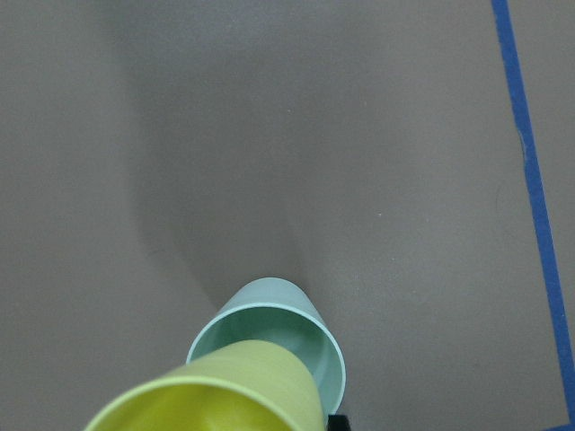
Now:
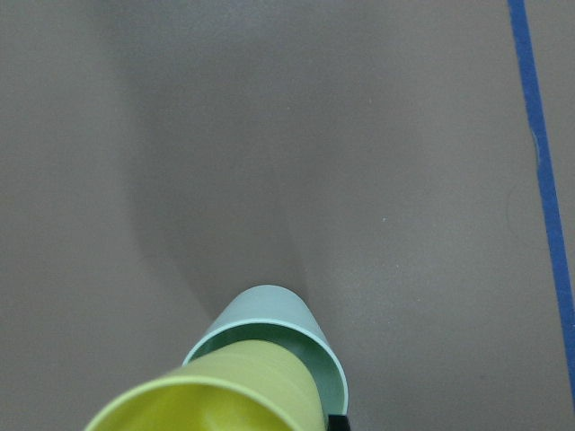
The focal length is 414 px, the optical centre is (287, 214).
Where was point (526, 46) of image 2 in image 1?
[511, 50]
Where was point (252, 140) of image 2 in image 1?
[254, 141]
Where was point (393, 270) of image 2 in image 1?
[389, 263]
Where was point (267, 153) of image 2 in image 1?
[269, 153]
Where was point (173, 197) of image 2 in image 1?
[181, 195]
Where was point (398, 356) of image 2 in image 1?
[395, 345]
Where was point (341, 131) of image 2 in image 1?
[339, 132]
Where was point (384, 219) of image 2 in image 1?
[379, 214]
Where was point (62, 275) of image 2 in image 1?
[76, 269]
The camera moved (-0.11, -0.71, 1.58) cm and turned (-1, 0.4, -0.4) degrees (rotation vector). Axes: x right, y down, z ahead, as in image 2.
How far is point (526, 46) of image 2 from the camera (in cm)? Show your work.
In image 1: (511, 50)
Lens distortion: small
With the camera's turn undone = (511, 50) rotated by (1, -0.4, 0.4) degrees = (510, 44)
Shift in x = 510 - 526 = -16 px
Pixels from centre = 510 - 287 = 223 px
Depth = (focal length × move right - pixels from centre × move ahead) / shift = (414 × (-0.11) - 223 × 1.58) / (-16) = (-45.54 - 352.34) / (-16) = -397.88 / (-16) = 24.9 cm
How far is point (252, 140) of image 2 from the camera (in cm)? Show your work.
In image 1: (254, 141)
Lens distortion: small
With the camera's turn undone = (254, 141) rotated by (1, -0.4, 0.4) degrees = (252, 133)
Shift in y = 133 - 140 = -7 px, too small to triangulate
Estimated depth ≈ 25.5 cm
